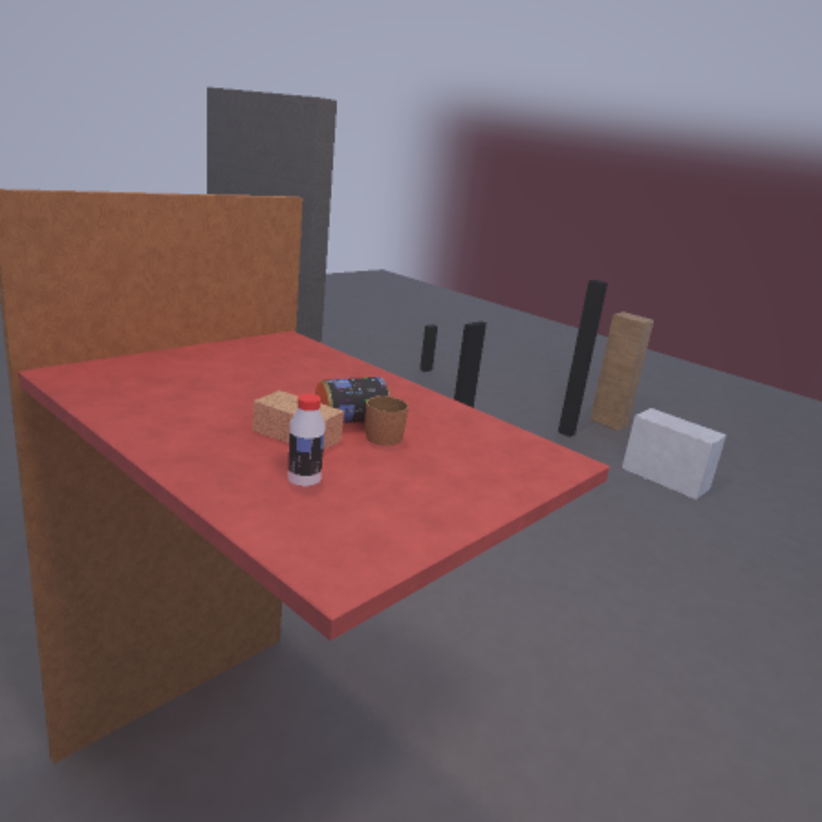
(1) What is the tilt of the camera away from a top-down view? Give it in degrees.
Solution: approx. 68 degrees
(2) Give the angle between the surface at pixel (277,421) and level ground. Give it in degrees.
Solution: approx. 90 degrees
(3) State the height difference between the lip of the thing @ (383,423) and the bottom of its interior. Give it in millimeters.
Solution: approx. 54 millimeters
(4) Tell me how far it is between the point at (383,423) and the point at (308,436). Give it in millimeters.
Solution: approx. 181 millimeters
